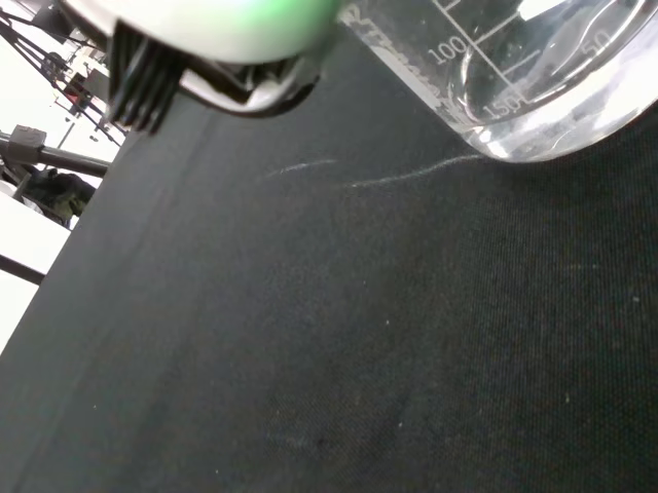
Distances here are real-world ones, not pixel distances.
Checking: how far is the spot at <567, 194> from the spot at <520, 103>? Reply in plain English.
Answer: A string stretched from the spot at <567, 194> to the spot at <520, 103> would measure 2.1cm.
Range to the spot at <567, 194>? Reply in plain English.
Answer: The spot at <567, 194> is at a depth of 13.1cm.
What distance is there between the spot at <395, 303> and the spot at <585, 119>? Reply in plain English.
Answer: The segment joining the spot at <395, 303> and the spot at <585, 119> has a length of 6.0cm.
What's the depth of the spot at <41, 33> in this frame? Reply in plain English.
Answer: The estimated depth of the spot at <41, 33> from the camera is 552.6cm.
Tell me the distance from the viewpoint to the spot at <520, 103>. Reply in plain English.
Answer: From the lens, the spot at <520, 103> is about 12.8cm away.
